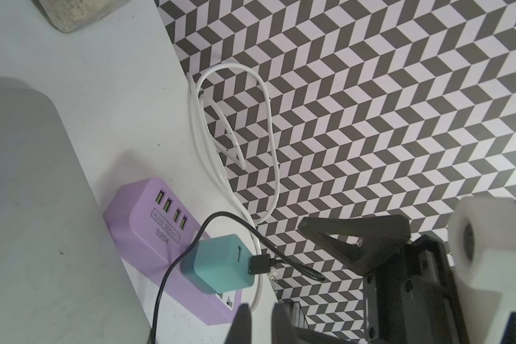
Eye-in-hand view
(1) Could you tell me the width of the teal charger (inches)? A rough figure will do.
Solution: 2in.
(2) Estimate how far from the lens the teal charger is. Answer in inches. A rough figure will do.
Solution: 8in.
